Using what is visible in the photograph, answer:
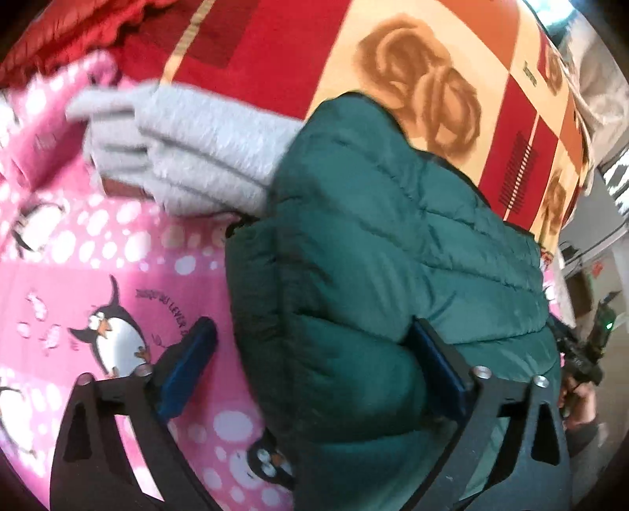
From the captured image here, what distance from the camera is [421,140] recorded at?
239mm

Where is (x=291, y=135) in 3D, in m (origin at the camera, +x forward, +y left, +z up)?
(0.163, 0.015, 0.091)

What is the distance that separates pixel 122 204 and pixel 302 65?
19.4cm

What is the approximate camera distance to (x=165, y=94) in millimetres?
100

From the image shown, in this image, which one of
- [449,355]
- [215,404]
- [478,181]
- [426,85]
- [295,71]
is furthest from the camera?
[478,181]

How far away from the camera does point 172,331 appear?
4.33 inches

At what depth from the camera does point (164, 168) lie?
12.2 centimetres

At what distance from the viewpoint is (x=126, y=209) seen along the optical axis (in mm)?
135

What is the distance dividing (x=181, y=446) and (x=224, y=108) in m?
0.195

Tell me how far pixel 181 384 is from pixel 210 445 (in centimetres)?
4.9

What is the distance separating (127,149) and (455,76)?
1.147ft

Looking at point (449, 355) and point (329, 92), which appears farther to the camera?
point (329, 92)

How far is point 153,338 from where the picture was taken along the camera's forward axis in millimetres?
104

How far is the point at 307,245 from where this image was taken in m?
0.093

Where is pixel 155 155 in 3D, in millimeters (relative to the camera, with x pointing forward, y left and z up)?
(118, 97, 64)

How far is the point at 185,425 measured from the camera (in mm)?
86

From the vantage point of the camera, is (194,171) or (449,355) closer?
(449,355)

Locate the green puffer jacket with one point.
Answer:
(385, 252)
